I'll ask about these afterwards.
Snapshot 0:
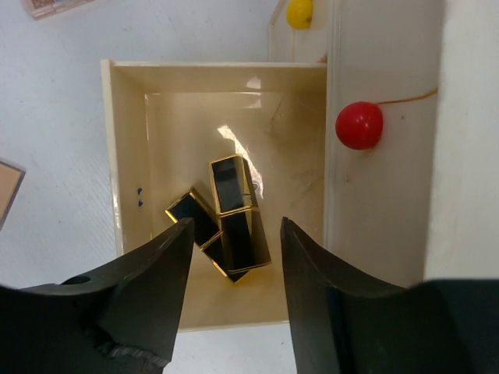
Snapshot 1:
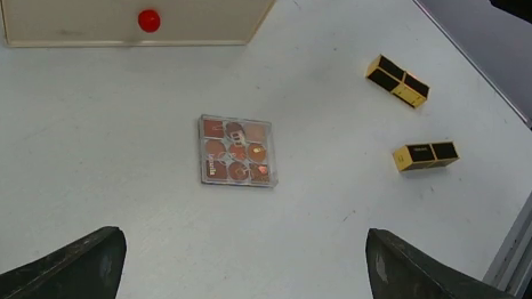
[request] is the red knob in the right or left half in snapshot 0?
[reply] Right.
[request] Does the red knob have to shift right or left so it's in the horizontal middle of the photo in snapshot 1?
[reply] Right.
